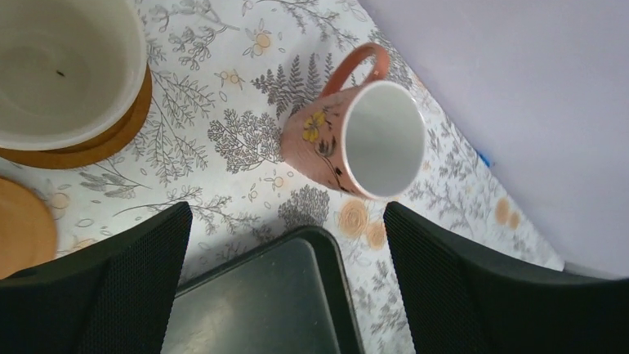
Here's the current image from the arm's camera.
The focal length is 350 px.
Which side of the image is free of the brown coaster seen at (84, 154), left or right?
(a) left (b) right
(b) right
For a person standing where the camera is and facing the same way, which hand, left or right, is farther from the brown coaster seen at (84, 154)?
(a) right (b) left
(a) right
